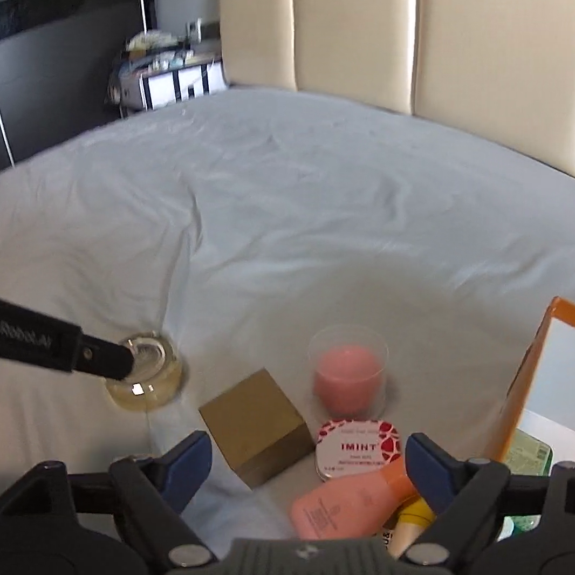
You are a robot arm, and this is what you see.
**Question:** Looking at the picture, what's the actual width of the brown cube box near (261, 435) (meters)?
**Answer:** about 0.059 m

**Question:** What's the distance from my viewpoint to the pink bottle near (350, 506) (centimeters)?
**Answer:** about 22.8 cm

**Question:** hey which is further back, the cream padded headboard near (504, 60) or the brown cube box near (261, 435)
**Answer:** the cream padded headboard

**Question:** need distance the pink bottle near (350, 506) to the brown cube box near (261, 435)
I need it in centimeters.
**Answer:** about 7.9 cm

